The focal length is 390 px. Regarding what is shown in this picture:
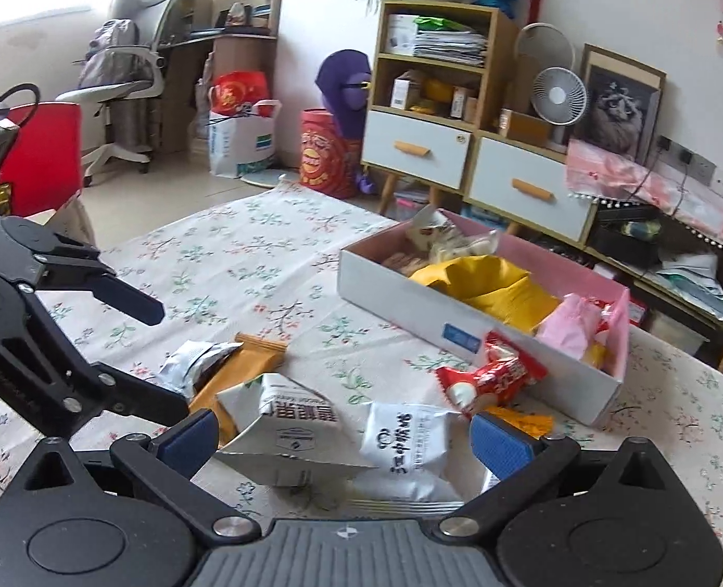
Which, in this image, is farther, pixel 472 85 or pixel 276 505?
pixel 472 85

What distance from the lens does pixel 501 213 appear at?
3.618 ft

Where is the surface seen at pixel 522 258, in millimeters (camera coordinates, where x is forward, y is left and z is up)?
(425, -189, 43)

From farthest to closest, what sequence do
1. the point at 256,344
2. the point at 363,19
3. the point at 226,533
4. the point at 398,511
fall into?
the point at 363,19
the point at 256,344
the point at 398,511
the point at 226,533

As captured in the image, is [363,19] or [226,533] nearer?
[226,533]

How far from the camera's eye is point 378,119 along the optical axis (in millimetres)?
1204

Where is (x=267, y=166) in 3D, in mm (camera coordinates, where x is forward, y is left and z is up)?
(1780, 453, 624)

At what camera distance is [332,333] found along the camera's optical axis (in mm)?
313

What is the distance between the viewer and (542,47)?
98.6cm

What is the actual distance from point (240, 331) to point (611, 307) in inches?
13.97

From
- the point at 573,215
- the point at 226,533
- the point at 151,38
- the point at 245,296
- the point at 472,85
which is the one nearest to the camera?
the point at 226,533

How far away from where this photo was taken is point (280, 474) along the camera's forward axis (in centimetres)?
17.1

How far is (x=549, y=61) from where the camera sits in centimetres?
99.1

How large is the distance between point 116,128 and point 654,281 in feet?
8.48

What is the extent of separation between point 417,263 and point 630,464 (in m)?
0.32

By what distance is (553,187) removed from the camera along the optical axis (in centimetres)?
97.2

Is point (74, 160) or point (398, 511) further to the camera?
point (74, 160)

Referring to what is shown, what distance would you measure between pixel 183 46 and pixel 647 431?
2.44m

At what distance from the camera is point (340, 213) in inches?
21.00

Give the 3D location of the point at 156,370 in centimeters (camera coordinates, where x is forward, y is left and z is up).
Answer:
(25.0, 14.9, -5.4)

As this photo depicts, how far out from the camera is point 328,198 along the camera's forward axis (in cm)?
57.4

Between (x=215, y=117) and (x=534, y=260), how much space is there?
5.272 ft

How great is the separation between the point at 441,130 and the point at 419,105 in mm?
165
